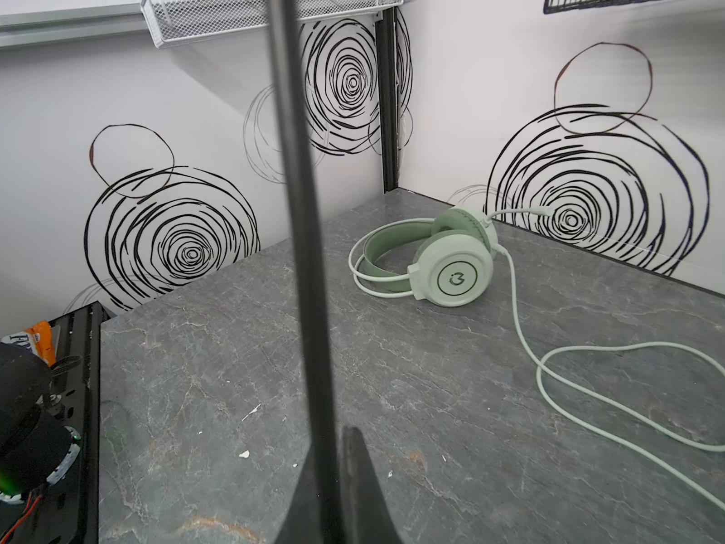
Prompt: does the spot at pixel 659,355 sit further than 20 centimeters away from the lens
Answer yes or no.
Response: yes

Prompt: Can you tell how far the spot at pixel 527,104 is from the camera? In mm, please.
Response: approx. 559 millimeters

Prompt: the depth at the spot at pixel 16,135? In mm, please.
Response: approx. 392 millimeters

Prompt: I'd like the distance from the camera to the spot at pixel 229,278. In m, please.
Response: approx. 0.556 meters

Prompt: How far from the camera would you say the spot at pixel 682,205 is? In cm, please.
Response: approx. 46.1 centimeters

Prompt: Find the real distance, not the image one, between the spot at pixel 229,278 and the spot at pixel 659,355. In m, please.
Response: approx. 0.613 meters

